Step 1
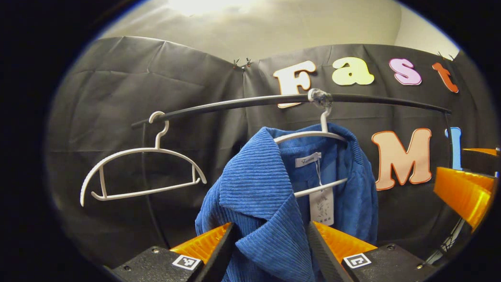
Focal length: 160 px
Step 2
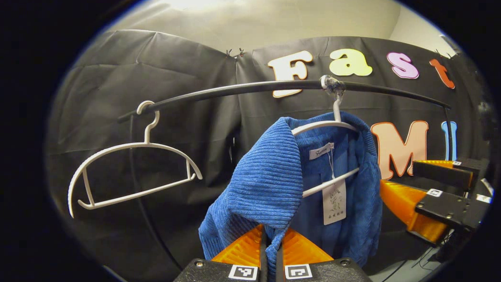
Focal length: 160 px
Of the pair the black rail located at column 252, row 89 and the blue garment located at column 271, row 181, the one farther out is the black rail.
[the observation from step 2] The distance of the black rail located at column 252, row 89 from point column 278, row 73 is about 31 inches.
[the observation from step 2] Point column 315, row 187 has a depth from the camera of 8 inches.
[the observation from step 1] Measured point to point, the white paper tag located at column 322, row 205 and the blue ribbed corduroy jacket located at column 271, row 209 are 7 inches apart.
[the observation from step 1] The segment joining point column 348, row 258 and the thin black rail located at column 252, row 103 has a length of 11 inches.
